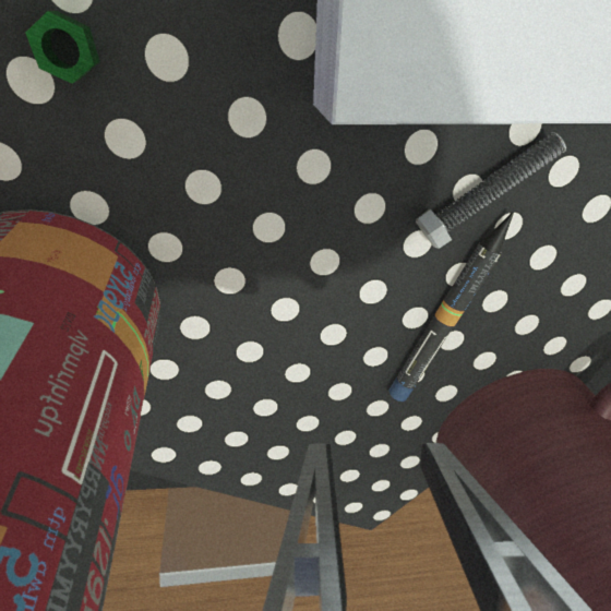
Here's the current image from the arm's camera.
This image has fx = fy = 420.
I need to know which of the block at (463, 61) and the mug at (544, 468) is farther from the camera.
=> The mug
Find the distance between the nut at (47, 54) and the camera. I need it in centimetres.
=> 10.2 centimetres
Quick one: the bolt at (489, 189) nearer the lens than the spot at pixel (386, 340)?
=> Yes
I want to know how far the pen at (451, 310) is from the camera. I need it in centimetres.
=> 16.7 centimetres
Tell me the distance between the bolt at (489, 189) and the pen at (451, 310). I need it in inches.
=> 1.9 inches
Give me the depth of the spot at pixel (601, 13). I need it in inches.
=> 3.8 inches
